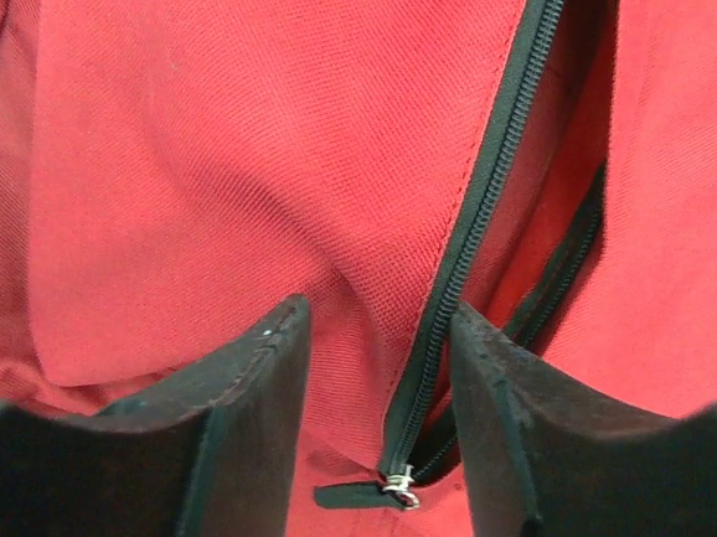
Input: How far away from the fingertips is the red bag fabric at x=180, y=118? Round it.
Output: 3 inches
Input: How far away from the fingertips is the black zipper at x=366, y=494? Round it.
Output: 3 inches
